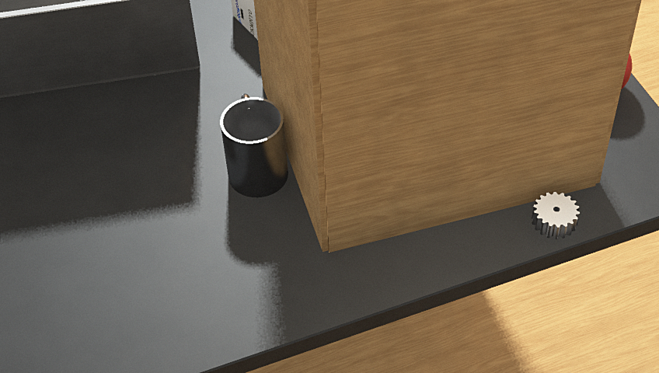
**Depth to the mug @ column 256, row 158, please. (in metres) Tell me briefly.**
Its depth is about 1.35 m.

**farther from camera: pixel column 16, row 4 or pixel column 320, row 231? Tell me briefly.**
Pixel column 16, row 4, I'd say.

**What's the camera's distance to pixel column 324, row 245, in metres? Tell me briefly.**
Roughly 1.34 m from the viewpoint.

**How far from the camera would you say the laptop @ column 92, row 42 is, in metres? Tell me briefly.**
1.45 m.

**What's the 3D distance the gear @ column 555, row 215 to the laptop @ column 92, row 42, in metres? Tell me briefly.**
0.61 m or so.

**Is the distance from the camera to pixel column 305, row 141 smaller than the distance from the camera to pixel column 1, row 82?**
Yes.

**What's the camera depth reading for the gear @ column 555, row 215, in metres? Tell me briefly.**
Its depth is about 1.35 m.

